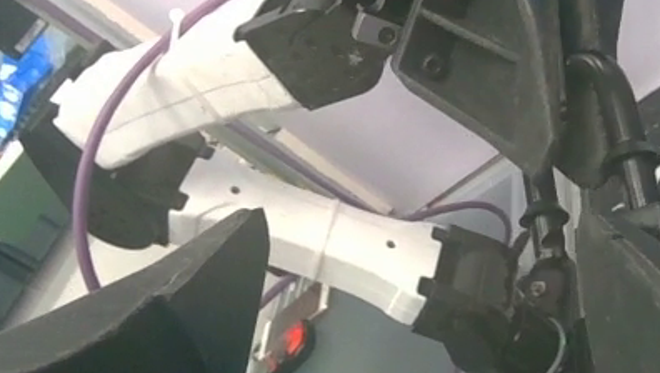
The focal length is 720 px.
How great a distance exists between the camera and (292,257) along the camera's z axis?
1.775 ft

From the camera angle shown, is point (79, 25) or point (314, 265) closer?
point (314, 265)

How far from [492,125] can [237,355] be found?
0.334 feet

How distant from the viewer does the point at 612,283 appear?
4.59 inches

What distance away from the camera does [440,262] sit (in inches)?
20.95

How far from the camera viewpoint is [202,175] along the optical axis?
540mm

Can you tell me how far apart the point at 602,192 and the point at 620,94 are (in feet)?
0.080

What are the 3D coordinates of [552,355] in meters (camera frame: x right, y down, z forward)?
(0.178, 0.135, 0.567)

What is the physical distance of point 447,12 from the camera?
0.224 metres

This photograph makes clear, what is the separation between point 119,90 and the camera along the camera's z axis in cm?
44.3

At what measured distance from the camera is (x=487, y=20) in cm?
21.5

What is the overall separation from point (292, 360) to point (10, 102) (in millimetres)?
2422

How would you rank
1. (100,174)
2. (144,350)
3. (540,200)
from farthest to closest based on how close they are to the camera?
1. (100,174)
2. (540,200)
3. (144,350)

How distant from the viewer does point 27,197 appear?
38.54 inches

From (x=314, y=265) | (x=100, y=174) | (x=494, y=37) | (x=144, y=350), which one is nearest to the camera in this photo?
(x=144, y=350)

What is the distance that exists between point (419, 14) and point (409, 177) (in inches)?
27.38

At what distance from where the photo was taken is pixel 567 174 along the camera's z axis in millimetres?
177

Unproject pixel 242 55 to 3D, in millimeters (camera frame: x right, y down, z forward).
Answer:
(-44, -68, 379)

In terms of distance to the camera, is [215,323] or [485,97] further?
[485,97]

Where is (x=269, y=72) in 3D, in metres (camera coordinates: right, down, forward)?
(-0.030, -0.059, 0.378)

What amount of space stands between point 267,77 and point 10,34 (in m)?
0.643

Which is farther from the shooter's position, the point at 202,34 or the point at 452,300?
the point at 452,300

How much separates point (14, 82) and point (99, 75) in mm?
2742
